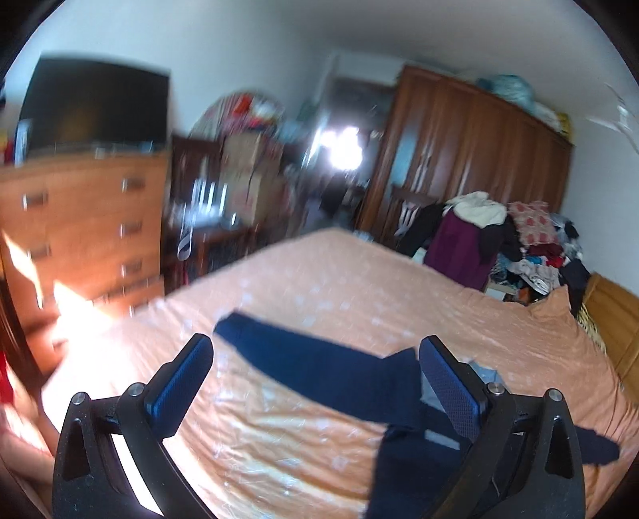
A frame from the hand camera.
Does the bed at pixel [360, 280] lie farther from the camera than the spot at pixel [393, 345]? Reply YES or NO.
YES.
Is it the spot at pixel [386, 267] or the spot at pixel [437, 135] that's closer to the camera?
The spot at pixel [386, 267] sits closer.
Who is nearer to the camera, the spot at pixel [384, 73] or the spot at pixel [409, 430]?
Pretty sure it's the spot at pixel [409, 430].
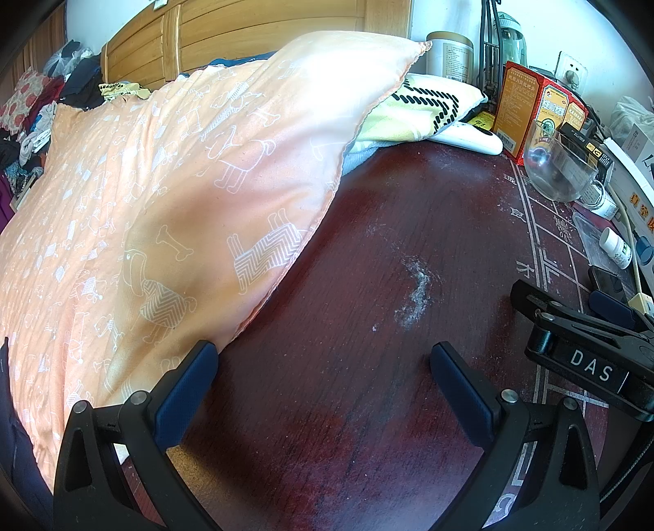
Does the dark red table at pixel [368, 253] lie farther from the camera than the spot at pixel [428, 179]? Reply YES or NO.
NO.
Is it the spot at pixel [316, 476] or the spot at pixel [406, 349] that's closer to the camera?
The spot at pixel [316, 476] sits closer.
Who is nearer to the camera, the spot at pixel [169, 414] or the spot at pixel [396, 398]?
Pretty sure it's the spot at pixel [169, 414].
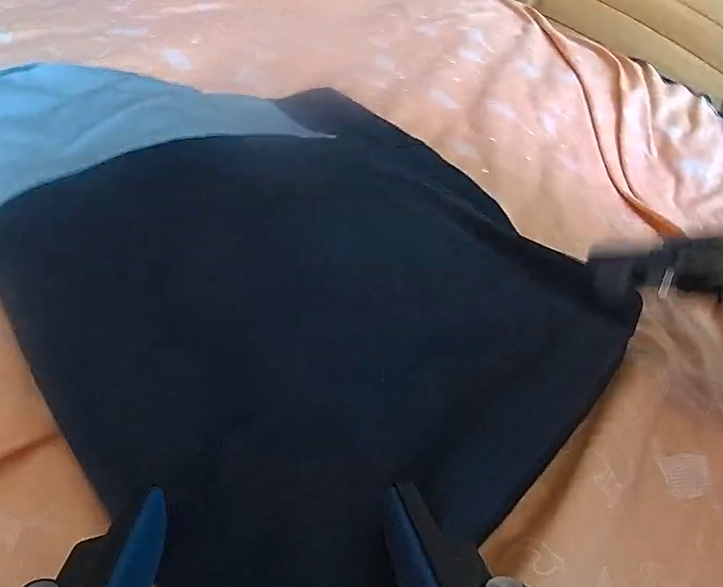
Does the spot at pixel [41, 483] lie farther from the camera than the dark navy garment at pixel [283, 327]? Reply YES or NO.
NO.
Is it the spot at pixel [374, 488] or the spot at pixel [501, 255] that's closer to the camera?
The spot at pixel [374, 488] sits closer.
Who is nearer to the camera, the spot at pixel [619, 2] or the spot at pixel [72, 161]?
Pretty sure it's the spot at pixel [72, 161].
